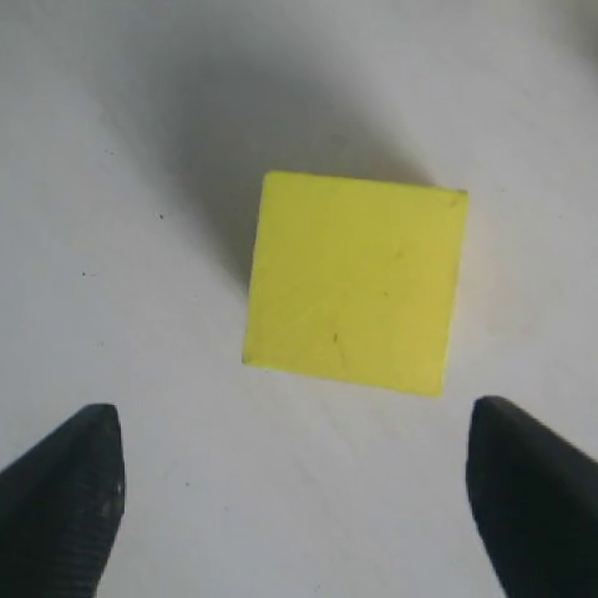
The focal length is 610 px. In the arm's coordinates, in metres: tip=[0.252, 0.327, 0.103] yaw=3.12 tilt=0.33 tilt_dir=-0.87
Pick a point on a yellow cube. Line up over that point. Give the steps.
Yellow cube: at (350, 282)
Going straight down, the gripper lands at: (336, 371)
Error right in the image ~ 0.002 m
Error up in the image ~ 0.026 m
Image right, in the arm's axes = (cos(yaw), sin(yaw)) = (cos(3.12), sin(3.12)) = (-1.000, 0.022)
Image up, in the arm's axes = (-sin(yaw), cos(yaw)) = (-0.022, -1.000)
Move = error right * image right + error up * image up = 0.002 * (-1.000, 0.022) + 0.026 * (-0.022, -1.000) = (-0.003, -0.026) m
New position = tip + move = (0.252, 0.327) + (-0.003, -0.026) = (0.249, 0.301) m
Distance to move = sqrt((-0.003)**2 + (-0.026)**2) = 0.026 m
Lined up already (within 0.02 m)? 0.026 >= 0.02, so no
